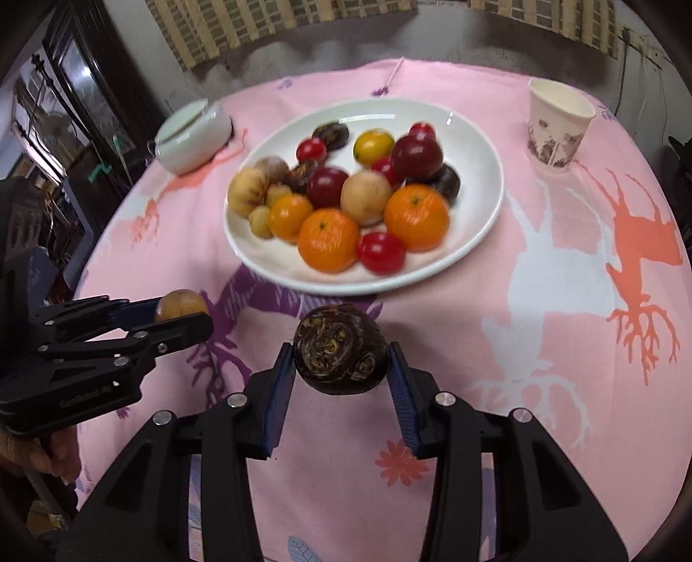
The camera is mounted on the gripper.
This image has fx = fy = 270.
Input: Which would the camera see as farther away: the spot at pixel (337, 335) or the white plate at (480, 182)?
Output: The white plate at (480, 182), I'd say.
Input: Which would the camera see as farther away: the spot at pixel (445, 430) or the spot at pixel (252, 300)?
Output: The spot at pixel (252, 300), I'd say.
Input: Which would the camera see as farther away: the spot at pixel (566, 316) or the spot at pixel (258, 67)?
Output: The spot at pixel (258, 67), I'd say.
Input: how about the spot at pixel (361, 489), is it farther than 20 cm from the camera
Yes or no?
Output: no
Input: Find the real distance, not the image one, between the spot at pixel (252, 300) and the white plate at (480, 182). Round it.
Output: That's roughly 22 cm.
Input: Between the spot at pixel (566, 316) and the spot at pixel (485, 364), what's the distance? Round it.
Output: Close to 7 cm.
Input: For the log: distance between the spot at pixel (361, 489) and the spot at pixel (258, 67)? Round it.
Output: roughly 120 cm
